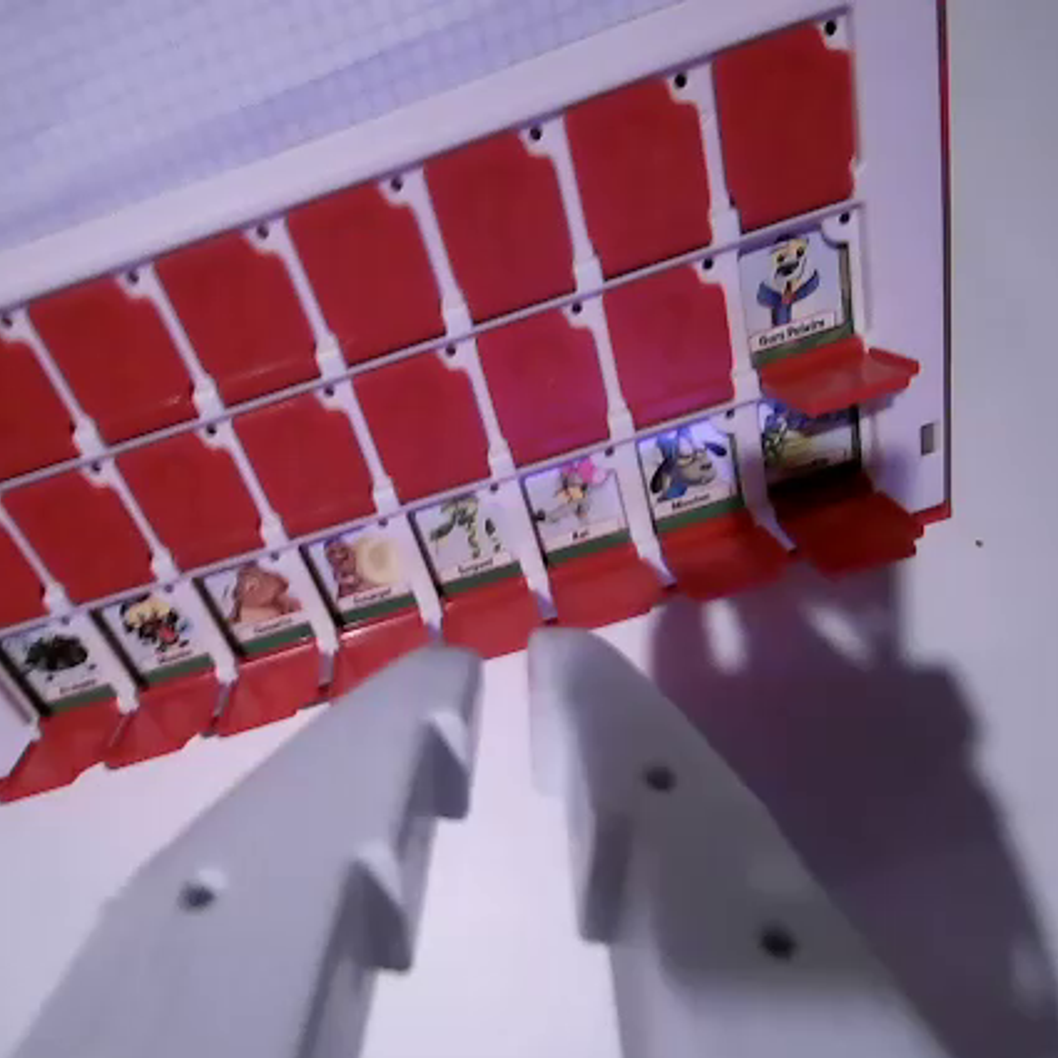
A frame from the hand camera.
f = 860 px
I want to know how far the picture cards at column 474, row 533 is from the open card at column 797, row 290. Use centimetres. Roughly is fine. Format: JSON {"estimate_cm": 10}
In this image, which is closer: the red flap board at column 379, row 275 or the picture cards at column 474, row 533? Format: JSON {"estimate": "red flap board"}
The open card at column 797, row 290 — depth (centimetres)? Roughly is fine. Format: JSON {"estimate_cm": 21}
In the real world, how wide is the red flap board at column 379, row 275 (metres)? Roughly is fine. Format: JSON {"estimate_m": 0.03}
